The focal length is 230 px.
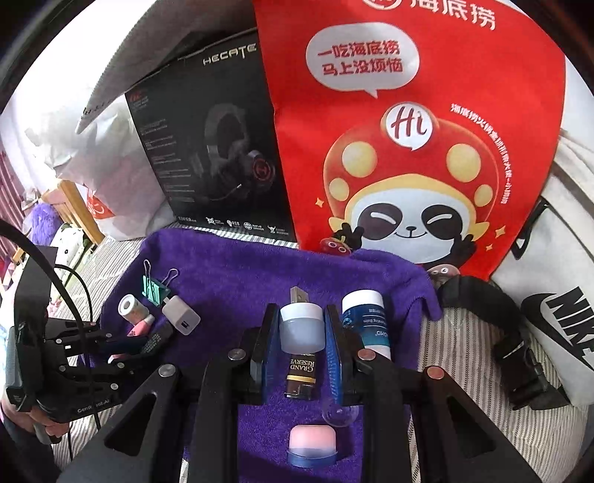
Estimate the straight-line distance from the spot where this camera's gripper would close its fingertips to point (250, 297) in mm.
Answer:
112

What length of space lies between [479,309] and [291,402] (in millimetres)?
199

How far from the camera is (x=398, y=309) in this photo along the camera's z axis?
183 mm

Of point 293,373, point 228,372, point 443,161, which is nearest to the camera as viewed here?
point 228,372

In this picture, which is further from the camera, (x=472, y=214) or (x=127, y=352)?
(x=127, y=352)

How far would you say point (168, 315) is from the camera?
19.2cm

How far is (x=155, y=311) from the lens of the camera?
22.5 centimetres

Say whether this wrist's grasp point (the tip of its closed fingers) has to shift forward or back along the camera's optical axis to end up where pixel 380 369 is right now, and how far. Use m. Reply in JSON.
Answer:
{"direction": "back", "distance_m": 0.063}

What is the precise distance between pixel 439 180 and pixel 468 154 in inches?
1.25

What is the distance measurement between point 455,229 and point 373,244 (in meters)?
0.078

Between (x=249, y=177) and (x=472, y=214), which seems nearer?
(x=472, y=214)

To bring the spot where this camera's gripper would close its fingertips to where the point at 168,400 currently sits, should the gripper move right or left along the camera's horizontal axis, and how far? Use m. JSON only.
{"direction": "left", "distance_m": 0.040}

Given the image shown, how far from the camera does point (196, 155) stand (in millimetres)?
220

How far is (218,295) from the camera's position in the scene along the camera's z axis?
0.764ft

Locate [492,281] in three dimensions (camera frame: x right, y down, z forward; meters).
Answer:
(0.211, 0.032, 0.187)

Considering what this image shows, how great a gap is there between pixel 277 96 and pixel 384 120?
7.9 cm

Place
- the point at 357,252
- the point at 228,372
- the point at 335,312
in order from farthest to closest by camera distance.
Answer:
the point at 357,252 → the point at 335,312 → the point at 228,372

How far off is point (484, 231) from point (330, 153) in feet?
0.491

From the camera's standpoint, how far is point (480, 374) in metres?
0.141

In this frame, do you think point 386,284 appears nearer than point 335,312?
No

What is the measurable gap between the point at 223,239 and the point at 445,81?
0.252 metres

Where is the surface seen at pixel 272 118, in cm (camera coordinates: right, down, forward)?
(-2.5, -11.3, 16.8)

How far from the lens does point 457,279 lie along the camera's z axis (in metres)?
0.187

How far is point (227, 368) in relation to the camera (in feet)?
0.217

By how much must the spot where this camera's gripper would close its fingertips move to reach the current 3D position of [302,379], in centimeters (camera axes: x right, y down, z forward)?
(-0.1, 6.3, 3.0)

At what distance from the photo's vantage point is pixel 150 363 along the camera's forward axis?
17.2cm

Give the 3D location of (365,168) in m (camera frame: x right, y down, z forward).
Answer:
(0.048, -0.064, 0.159)
